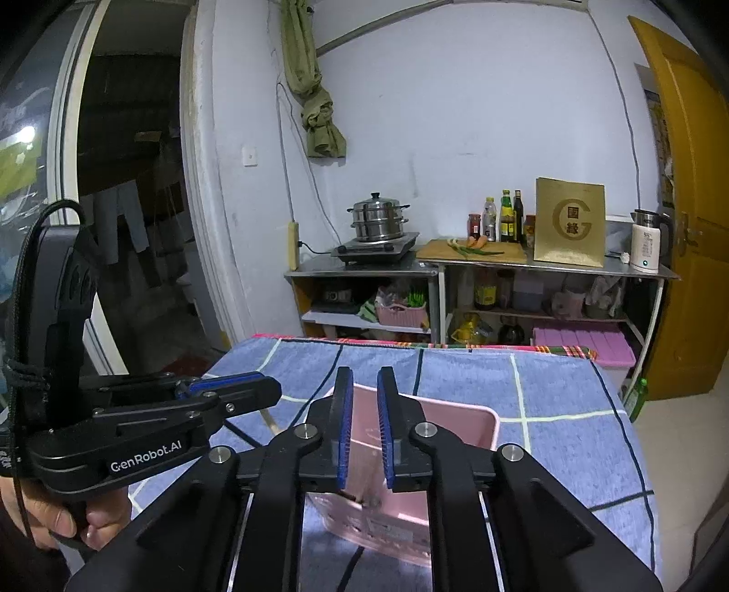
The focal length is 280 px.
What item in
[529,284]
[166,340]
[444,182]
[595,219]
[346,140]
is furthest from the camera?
[166,340]

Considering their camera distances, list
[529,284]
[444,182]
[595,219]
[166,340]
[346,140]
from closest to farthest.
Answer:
1. [595,219]
2. [529,284]
3. [444,182]
4. [346,140]
5. [166,340]

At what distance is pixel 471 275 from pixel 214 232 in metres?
1.204

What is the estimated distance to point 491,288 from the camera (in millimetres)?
1285

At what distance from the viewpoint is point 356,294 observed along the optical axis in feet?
4.658

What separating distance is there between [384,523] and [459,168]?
1478mm

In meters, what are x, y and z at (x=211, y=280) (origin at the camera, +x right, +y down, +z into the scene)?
(-0.697, -0.118, 1.161)

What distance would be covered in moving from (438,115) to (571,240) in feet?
3.034

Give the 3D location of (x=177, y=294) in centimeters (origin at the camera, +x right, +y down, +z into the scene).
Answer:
(-229.0, -13.5, 293.7)

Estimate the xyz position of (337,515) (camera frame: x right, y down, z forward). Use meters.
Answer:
(-0.022, 0.187, 0.197)

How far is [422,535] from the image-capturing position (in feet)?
0.475

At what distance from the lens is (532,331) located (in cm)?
125.4

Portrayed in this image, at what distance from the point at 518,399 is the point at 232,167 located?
1.249 meters

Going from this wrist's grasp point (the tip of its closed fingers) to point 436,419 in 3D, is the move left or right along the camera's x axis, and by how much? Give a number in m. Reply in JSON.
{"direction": "right", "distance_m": 0.060}

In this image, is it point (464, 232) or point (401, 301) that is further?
point (464, 232)

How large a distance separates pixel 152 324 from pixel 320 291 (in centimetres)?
261.1

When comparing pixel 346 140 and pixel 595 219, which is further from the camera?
pixel 346 140

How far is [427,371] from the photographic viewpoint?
0.449 metres

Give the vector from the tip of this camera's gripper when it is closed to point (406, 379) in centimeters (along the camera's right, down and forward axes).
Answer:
(7.1, 8.3, 31.5)

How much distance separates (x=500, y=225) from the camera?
4.113 ft

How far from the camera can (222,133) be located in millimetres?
911

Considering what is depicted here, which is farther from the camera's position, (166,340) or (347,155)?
(166,340)

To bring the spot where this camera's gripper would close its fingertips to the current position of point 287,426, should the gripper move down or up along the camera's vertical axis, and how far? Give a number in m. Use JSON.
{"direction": "down", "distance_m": 0.142}

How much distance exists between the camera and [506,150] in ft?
3.639

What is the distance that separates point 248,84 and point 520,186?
1420 millimetres

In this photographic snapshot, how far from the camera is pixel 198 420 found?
0.092m

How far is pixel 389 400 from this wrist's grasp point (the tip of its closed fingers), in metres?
0.036
